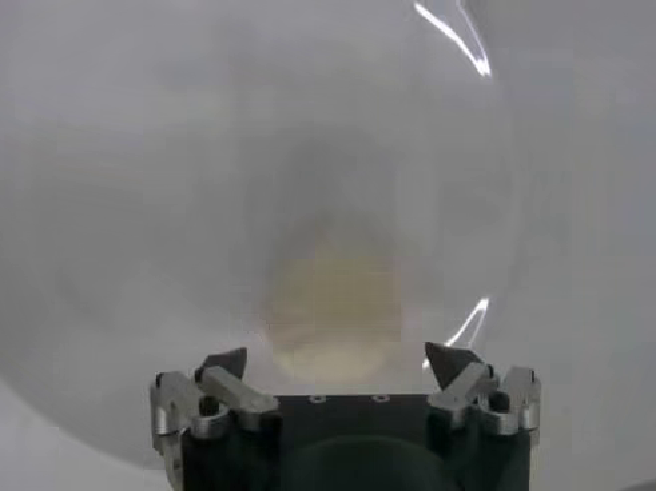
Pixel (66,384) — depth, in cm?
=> 22 cm
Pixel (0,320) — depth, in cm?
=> 21 cm
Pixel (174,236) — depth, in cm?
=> 23 cm
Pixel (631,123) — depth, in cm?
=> 35 cm
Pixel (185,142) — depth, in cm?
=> 23 cm
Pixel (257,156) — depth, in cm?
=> 25 cm
